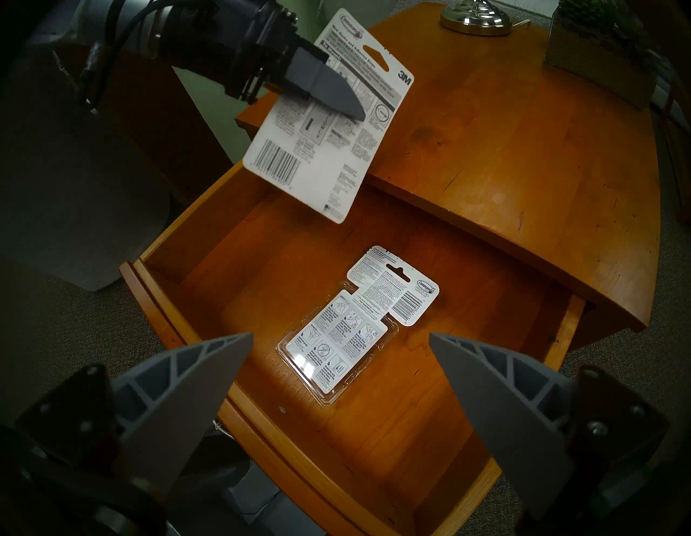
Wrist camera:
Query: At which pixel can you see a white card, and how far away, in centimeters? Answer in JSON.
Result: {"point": [329, 112], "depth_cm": 21.4}
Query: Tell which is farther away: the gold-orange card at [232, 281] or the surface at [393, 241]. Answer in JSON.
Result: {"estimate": null}
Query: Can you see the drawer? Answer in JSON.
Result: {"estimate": true}
